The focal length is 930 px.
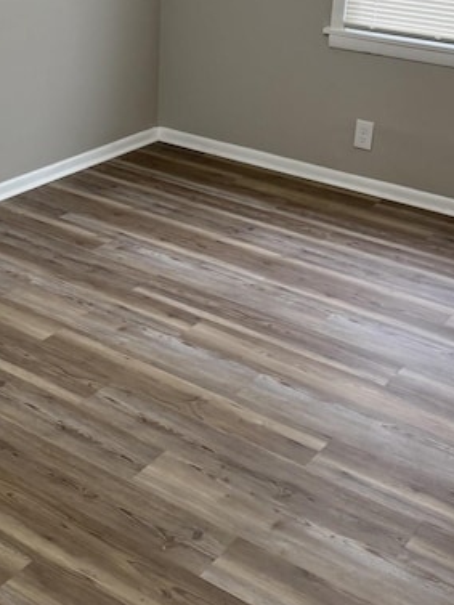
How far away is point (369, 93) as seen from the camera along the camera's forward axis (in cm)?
417

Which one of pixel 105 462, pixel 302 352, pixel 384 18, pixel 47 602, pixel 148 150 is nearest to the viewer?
pixel 47 602

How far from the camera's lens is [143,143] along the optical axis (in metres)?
4.80

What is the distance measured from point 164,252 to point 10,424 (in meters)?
1.22

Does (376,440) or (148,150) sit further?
(148,150)

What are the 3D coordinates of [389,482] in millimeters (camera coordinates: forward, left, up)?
(2548, -417, -456)

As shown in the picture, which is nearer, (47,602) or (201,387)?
(47,602)

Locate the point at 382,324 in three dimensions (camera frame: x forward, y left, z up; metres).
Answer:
(3.29, -0.53, -0.07)

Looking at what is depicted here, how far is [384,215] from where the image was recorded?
414 cm

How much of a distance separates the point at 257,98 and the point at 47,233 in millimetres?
1348

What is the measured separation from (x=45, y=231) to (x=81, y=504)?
64.5 inches

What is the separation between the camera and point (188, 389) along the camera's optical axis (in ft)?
9.37

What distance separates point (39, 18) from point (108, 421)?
2033 millimetres

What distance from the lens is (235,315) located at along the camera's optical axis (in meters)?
3.28

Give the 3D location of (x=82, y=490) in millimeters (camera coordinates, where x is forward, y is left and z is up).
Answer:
(2425, 364, -463)

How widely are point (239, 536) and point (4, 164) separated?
89.5 inches

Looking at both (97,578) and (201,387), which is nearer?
(97,578)

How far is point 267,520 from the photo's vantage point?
7.82 feet

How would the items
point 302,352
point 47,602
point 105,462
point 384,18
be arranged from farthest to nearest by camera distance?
point 384,18 → point 302,352 → point 105,462 → point 47,602

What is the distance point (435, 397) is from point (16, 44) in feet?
7.36

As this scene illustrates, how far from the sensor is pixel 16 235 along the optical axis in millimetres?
3725

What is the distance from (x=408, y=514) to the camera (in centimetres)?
245

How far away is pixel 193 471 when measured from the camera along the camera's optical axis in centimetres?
253
